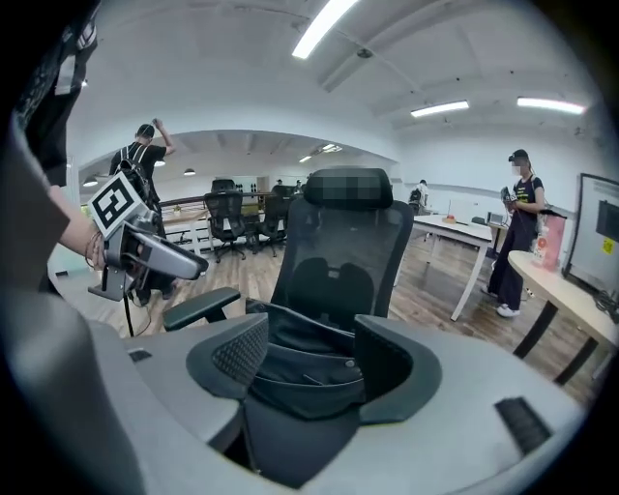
Estimate the real-world distance between the bag at (x=308, y=371) and pixel (x=247, y=262).
6.6 ft

